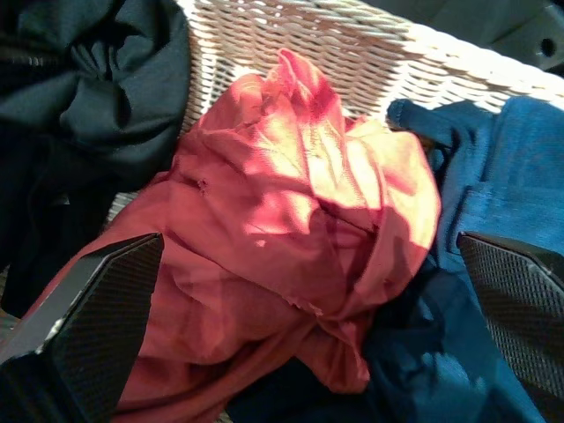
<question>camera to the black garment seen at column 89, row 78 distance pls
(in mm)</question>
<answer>194 mm.</answer>
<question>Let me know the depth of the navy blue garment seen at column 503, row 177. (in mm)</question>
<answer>149 mm.</answer>
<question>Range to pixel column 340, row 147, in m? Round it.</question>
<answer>0.15 m.</answer>
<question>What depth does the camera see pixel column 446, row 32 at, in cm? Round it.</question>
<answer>21 cm.</answer>
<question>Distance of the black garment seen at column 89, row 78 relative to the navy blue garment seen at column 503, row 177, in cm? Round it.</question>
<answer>22 cm.</answer>
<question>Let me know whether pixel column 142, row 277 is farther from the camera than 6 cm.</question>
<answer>Yes.</answer>
